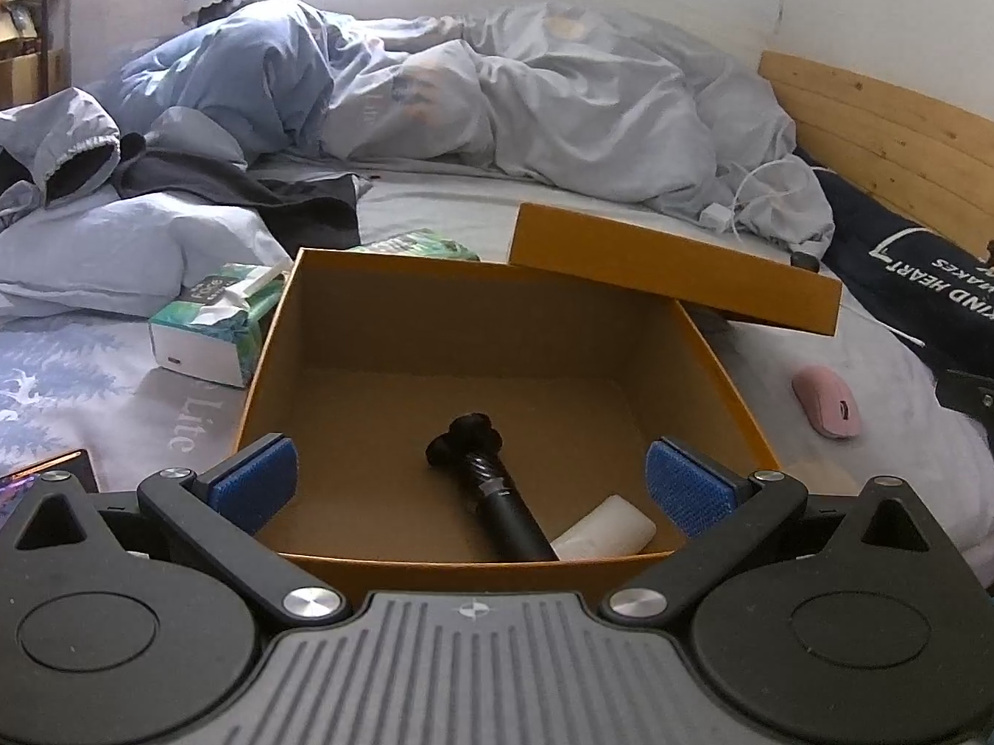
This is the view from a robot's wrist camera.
[INFO] the box lid seen at column 742, row 285 - width (cm): 5
[INFO] measured depth of the box lid seen at column 742, row 285 (cm): 40
